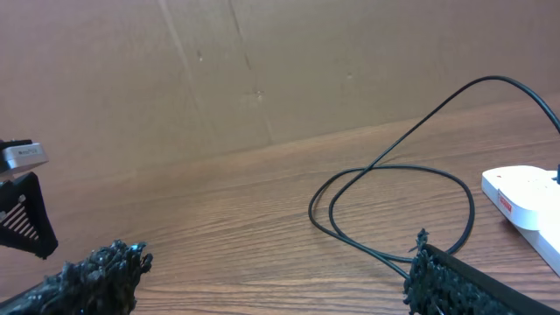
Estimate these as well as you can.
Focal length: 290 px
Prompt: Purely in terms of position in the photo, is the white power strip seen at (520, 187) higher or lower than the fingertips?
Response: higher

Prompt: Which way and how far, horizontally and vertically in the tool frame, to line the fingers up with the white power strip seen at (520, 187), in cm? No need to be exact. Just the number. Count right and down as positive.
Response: [+25, +8]

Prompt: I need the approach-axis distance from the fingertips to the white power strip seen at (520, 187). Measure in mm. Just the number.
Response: 179

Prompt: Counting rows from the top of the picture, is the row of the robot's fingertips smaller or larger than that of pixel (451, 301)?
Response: smaller

